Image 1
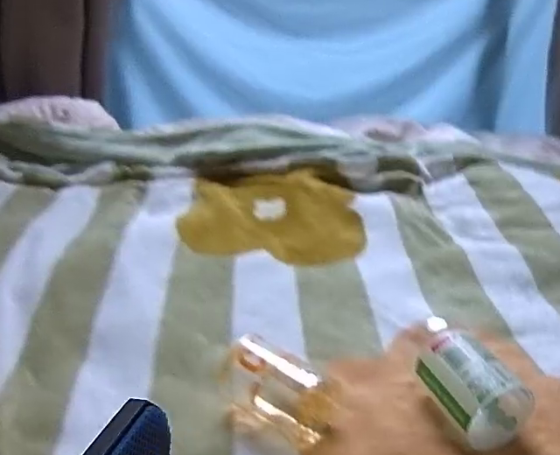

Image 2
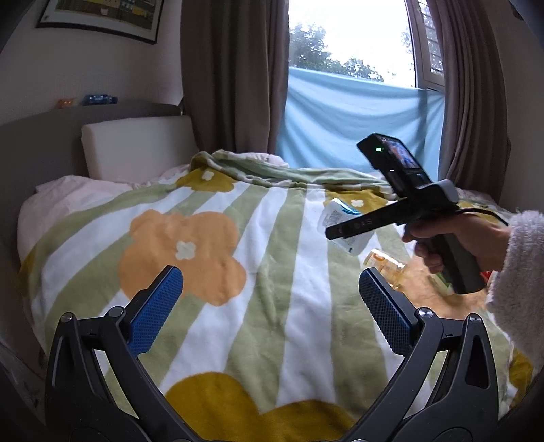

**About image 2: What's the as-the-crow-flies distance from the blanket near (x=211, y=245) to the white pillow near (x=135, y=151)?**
21.0 inches.

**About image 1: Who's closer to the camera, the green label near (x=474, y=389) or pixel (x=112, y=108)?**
The green label near (x=474, y=389).

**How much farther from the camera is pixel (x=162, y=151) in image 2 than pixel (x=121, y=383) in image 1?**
14.0 inches.

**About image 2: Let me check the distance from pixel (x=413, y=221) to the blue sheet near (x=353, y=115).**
44.5 inches.

